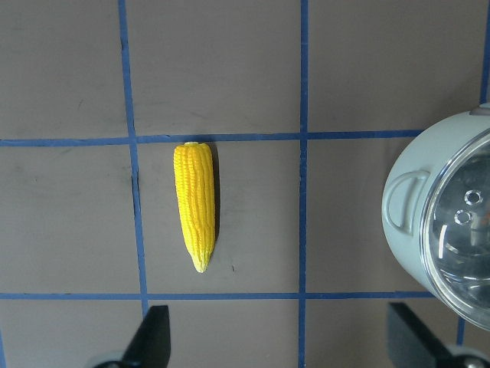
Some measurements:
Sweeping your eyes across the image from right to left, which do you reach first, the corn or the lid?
The lid.
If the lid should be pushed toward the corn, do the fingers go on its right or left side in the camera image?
Right.
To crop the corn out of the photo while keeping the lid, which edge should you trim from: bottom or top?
Top.
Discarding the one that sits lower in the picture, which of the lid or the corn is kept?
The corn.
